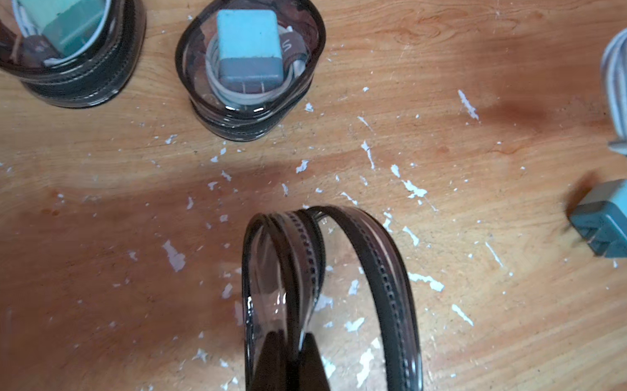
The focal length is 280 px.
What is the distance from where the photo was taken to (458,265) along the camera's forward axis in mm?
214

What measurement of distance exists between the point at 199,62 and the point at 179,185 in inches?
2.99

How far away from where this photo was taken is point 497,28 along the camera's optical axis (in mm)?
271

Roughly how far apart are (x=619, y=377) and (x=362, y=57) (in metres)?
0.298

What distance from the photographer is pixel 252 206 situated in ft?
0.623

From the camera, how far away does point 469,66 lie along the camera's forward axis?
25.4 cm

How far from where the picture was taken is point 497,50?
0.265 m

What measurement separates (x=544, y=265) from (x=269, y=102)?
0.779 feet

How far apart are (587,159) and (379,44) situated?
0.206m

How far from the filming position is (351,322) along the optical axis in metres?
0.189

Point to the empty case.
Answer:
(386, 281)

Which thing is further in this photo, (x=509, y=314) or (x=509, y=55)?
(x=509, y=55)

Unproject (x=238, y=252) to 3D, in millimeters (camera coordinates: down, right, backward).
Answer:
(35, -50, -182)

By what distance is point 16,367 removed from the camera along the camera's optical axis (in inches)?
5.72

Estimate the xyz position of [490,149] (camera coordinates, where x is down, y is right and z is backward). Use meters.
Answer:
(-0.036, 0.146, -0.241)

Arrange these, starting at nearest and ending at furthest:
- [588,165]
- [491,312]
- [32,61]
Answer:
[32,61] → [491,312] → [588,165]

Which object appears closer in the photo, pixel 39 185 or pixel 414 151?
pixel 39 185

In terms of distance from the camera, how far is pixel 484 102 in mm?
250
